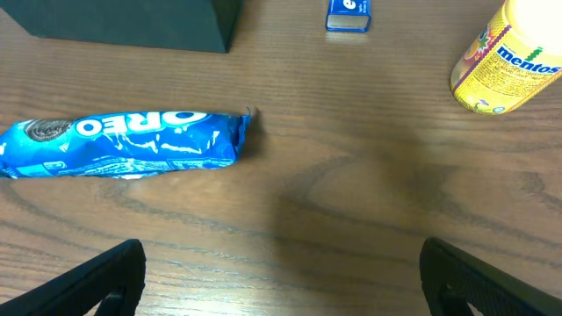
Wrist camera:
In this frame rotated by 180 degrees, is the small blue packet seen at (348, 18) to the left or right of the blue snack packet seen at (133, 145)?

Left

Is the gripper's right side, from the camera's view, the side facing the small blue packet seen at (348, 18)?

Yes

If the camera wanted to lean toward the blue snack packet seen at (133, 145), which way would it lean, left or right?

Left

